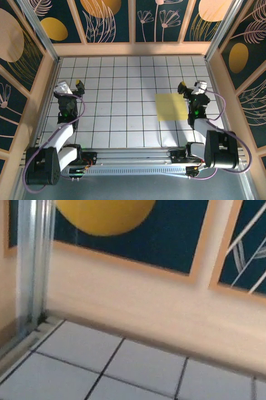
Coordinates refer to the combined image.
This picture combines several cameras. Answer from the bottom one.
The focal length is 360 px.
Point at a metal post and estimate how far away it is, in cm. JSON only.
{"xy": [36, 214], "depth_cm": 51.1}
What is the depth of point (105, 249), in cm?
53.7
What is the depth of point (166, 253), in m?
0.51
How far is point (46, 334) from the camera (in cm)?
53.2
